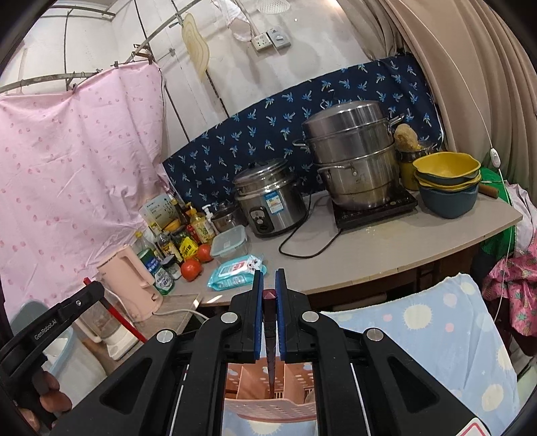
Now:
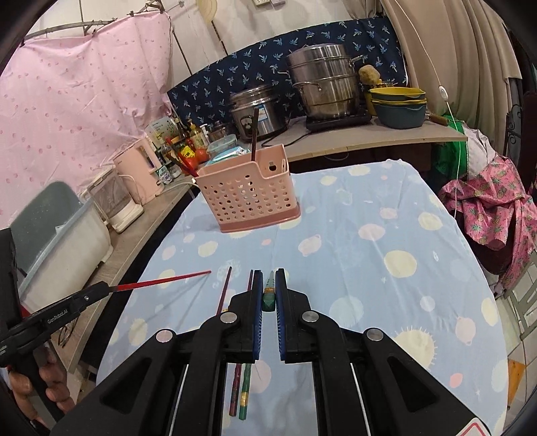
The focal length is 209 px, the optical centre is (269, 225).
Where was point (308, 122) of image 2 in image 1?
[337, 214]
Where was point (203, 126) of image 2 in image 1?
[206, 207]
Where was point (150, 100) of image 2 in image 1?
[142, 176]
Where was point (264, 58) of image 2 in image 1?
[272, 120]
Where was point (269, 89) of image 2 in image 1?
[283, 167]
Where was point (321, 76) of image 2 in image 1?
[354, 155]
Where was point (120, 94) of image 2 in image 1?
[105, 169]
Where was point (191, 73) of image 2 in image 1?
[189, 139]
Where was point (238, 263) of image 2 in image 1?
out of view
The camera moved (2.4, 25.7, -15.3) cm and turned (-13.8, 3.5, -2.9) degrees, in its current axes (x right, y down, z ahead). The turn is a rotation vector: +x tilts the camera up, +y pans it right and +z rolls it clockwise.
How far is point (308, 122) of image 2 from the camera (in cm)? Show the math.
In image 1: (337, 214)
Lens distortion: too large to triangulate
Estimated depth ≈ 79.6 cm
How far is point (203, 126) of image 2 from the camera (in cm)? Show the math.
In image 1: (206, 207)
Lens distortion: too large to triangulate
Estimated depth ≈ 115.3 cm
